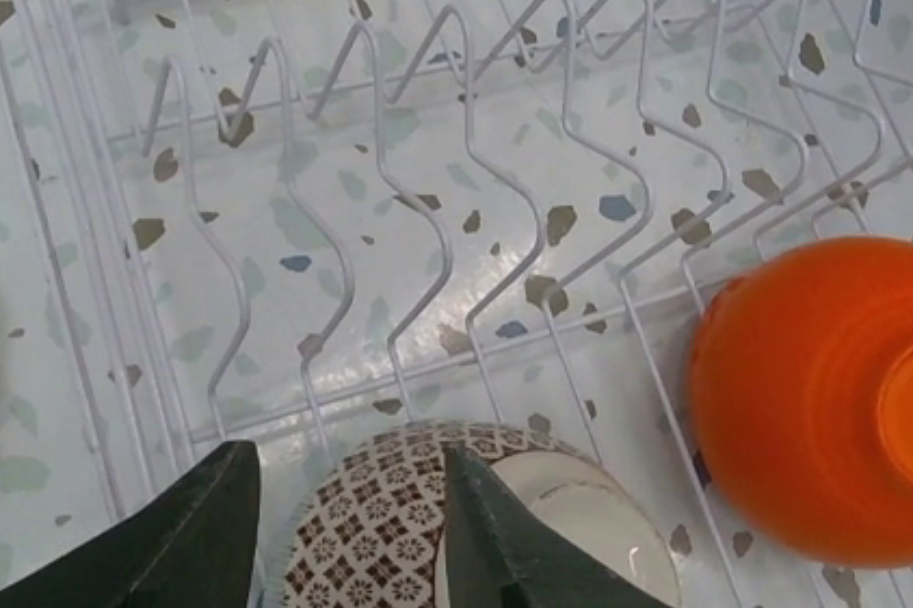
<question>Compare the patterned bowl at pixel 355,606 and the orange bowl at pixel 875,394: which is nearer the fingertips? Reply in plain English.</question>
<answer>Of the patterned bowl at pixel 355,606 and the orange bowl at pixel 875,394, the one closer to the gripper's fingertips is the patterned bowl.</answer>
